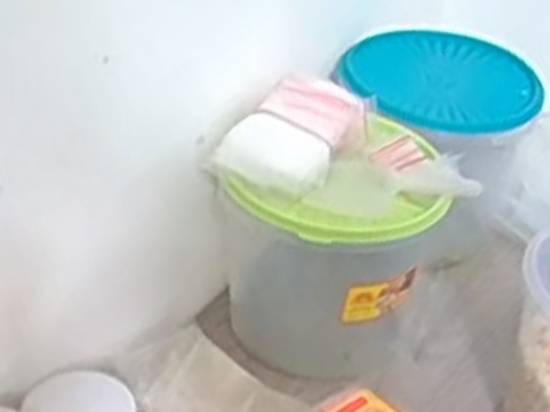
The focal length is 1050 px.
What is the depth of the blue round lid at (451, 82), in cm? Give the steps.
Opposite edges: (335, 65), (544, 100)
Physical size ≈ 22.7 cm
Apparent size = √((544 − 335)² + (100 − 65)²) = 212 px
Distance = focal length × physical size ÷ apparent size = 1050 × 22.7 ÷ 212 = 112.4 cm
